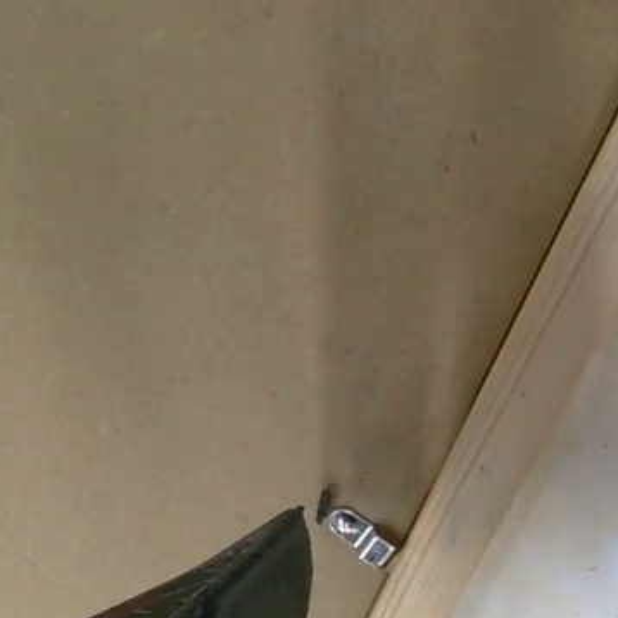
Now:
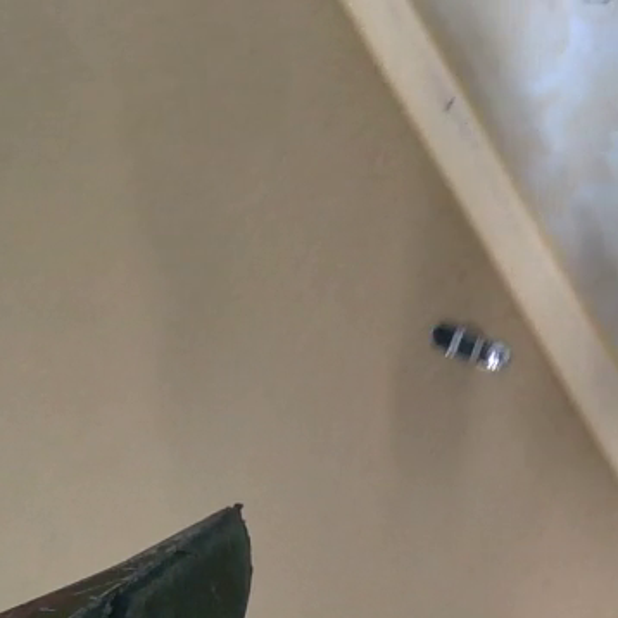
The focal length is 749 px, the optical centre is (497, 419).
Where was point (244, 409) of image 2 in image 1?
hidden
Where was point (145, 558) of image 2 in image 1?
on the gripper
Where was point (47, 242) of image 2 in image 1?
out of view
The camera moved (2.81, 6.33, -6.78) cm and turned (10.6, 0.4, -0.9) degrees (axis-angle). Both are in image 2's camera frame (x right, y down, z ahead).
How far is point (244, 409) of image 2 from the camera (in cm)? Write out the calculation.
Match in image 1: hidden, so can't triangulate
Estimated depth ≈ 23.7 cm
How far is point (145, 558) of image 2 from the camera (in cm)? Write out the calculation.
Match in image 1: it moves with the camera, so can't triangulate
Estimated depth ≈ 11.2 cm
